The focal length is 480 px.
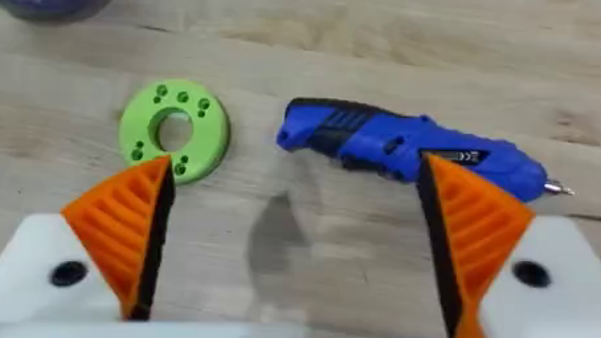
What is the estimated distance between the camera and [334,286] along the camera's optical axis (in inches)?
15.45

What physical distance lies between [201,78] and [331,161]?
0.14m

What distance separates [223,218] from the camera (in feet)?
1.32

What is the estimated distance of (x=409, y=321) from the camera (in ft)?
1.27

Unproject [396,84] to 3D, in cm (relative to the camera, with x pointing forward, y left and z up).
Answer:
(41.3, -8.2, 7.3)

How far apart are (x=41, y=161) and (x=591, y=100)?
1.539 feet

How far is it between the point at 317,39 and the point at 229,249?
0.643 feet

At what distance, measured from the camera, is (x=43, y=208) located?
0.41 meters

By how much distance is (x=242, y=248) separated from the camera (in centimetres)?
40.0

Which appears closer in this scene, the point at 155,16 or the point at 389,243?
the point at 389,243

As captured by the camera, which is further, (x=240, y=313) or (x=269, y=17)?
(x=269, y=17)

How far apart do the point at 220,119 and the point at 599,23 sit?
33.1cm

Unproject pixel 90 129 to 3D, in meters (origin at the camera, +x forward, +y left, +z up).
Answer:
(0.420, 0.184, 0.035)

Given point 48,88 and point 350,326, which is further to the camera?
point 48,88

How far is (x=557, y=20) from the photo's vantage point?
0.41 meters

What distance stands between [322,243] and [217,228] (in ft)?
0.28

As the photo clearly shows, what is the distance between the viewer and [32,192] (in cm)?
41.5

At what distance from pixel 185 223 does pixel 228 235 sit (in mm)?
37

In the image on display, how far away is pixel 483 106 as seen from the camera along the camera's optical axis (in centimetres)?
40.7

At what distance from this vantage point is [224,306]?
39.4cm

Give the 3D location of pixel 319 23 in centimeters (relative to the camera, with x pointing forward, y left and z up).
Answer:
(42.4, -1.7, 12.9)
